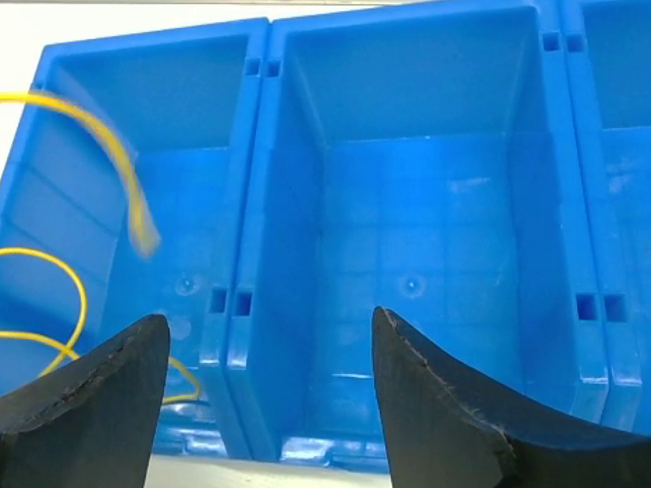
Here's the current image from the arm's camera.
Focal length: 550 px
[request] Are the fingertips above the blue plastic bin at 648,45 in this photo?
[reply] No
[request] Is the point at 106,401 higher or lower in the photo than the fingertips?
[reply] Lower
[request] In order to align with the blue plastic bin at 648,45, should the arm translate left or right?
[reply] Right
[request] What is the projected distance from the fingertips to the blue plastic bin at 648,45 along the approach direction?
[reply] About 0.195 m
